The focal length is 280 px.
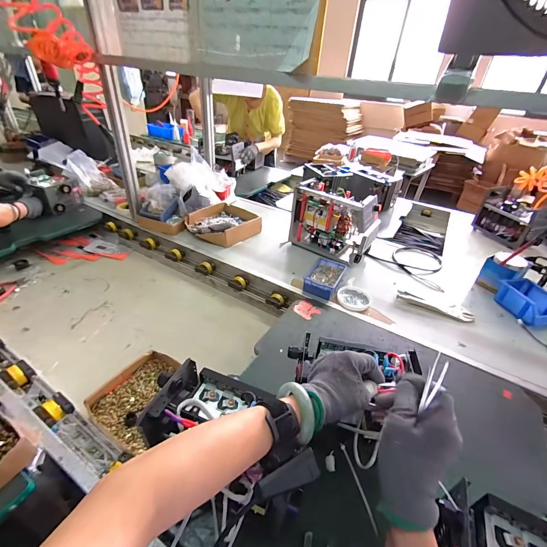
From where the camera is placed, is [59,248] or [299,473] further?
[59,248]

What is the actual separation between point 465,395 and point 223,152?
1648mm

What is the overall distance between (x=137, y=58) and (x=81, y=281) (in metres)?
0.715

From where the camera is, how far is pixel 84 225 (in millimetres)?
1210

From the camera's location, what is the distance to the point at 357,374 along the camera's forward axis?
0.380 m

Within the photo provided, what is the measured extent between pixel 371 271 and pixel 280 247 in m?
0.357

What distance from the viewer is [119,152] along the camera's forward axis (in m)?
1.036

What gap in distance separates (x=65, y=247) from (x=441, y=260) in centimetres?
147.2

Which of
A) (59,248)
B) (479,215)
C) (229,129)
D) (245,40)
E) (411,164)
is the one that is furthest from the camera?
(411,164)

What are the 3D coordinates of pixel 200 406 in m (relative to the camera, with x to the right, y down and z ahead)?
(-0.107, 0.194, 0.415)

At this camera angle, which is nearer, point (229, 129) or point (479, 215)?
point (479, 215)

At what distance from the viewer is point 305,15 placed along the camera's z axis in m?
0.548

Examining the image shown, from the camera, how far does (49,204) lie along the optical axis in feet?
3.805

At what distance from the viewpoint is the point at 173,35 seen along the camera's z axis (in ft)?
2.320

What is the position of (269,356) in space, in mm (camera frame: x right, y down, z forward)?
(-11, 196, 670)

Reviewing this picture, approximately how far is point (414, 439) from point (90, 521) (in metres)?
0.280

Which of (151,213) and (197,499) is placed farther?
(151,213)

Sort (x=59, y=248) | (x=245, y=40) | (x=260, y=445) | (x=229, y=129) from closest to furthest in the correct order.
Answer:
(x=260, y=445)
(x=245, y=40)
(x=59, y=248)
(x=229, y=129)

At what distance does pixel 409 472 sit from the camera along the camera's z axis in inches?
11.07

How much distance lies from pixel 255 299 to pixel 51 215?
965 mm

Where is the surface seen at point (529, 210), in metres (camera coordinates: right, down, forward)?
(1.109, -0.272, 1.232)

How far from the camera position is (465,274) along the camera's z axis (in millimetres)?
1053

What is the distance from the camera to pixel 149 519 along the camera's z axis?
0.211 metres
